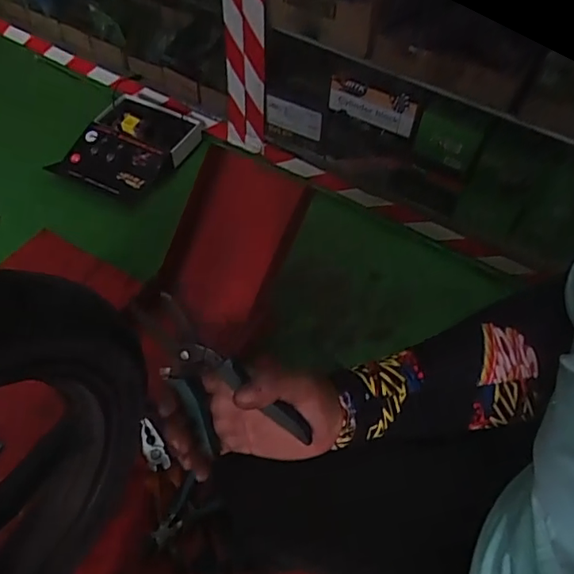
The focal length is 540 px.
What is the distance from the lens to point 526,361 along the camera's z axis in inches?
18.23

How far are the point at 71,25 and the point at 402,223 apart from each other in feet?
2.978

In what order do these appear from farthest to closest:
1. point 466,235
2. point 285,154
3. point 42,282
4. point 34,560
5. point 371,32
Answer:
point 285,154
point 466,235
point 371,32
point 34,560
point 42,282

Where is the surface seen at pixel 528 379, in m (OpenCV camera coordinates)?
(0.205, 0.078, 0.463)

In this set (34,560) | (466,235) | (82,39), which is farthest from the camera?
(82,39)

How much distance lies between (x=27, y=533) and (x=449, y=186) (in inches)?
34.98

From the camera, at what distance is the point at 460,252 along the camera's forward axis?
112.1 centimetres

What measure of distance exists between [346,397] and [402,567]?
26.1 cm

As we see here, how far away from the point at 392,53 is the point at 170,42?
0.608m

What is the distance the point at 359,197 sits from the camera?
116.7 cm

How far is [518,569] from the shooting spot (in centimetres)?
33.3

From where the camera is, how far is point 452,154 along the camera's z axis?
1.001m

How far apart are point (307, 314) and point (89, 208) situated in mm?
583

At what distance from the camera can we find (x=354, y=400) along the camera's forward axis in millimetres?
447

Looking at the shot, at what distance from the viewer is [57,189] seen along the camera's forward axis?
1.237 metres

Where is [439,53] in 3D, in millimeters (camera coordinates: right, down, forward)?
(253, -387, 902)

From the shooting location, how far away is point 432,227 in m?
1.126

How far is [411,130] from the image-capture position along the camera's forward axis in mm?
1037

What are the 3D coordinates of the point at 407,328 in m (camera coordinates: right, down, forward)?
(0.233, 0.080, 1.052)

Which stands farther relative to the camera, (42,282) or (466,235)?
(466,235)

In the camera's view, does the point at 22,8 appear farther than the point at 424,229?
Yes

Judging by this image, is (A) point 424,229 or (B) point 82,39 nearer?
(A) point 424,229

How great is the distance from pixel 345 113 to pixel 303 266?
1.024 ft
